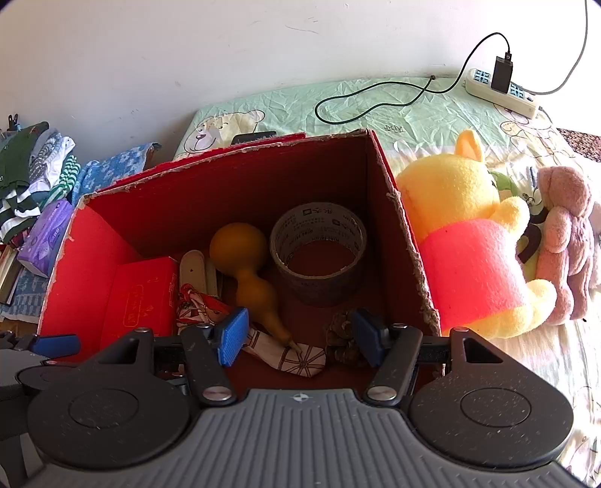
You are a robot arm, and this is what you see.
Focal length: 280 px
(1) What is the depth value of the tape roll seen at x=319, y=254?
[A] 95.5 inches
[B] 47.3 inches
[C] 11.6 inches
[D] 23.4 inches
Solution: C
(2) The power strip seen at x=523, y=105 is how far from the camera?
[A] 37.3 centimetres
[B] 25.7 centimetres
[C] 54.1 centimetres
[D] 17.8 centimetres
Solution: A
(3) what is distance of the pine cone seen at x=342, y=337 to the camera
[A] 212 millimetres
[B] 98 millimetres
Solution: A
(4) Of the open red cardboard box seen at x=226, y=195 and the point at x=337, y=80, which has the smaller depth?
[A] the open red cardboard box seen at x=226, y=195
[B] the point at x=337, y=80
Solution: A
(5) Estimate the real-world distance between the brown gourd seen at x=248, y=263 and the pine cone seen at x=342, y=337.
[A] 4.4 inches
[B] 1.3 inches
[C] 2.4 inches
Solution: A
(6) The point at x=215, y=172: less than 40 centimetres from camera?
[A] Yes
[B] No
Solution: A
